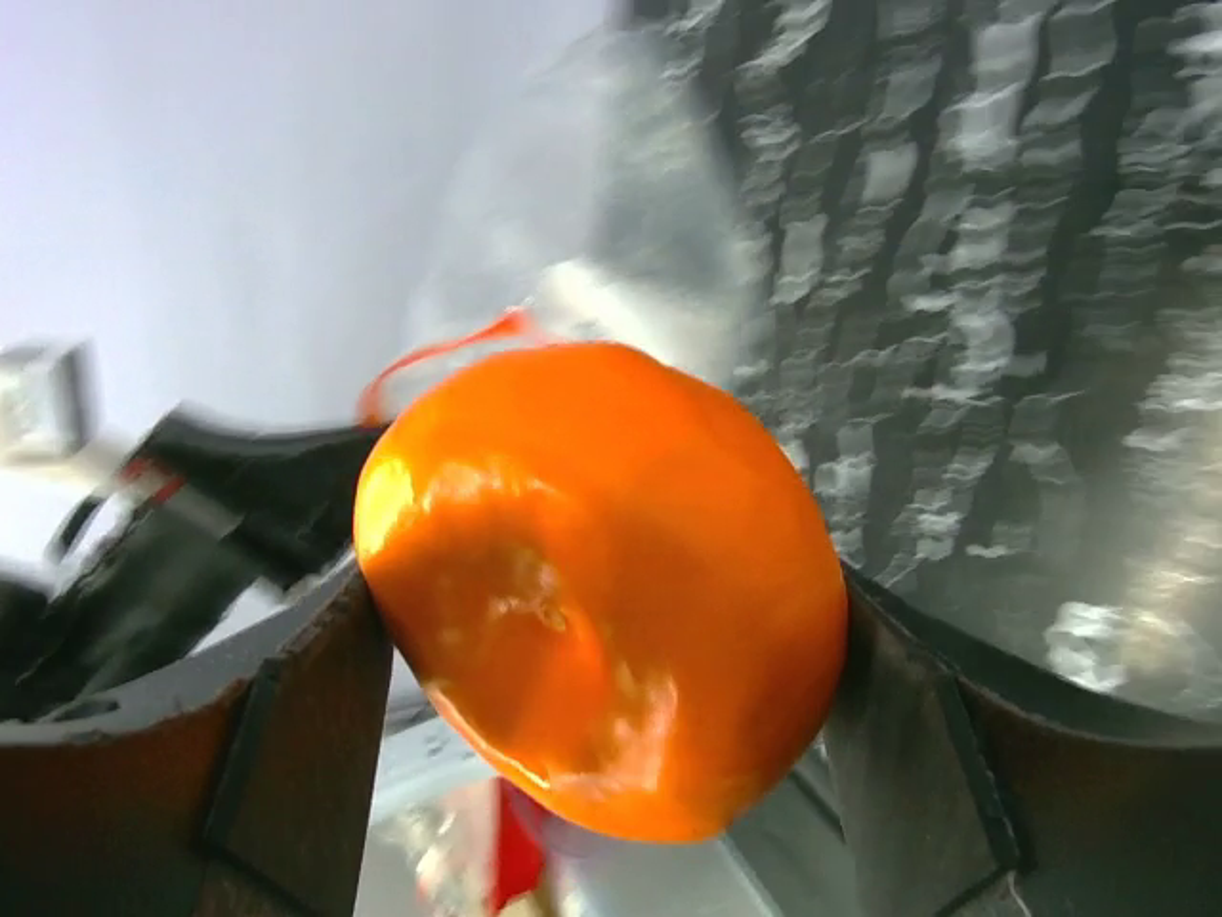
Edge to edge, how wide is the orange ball at pixel [596, 554]? Roughly is fine.

Approximately 77 mm

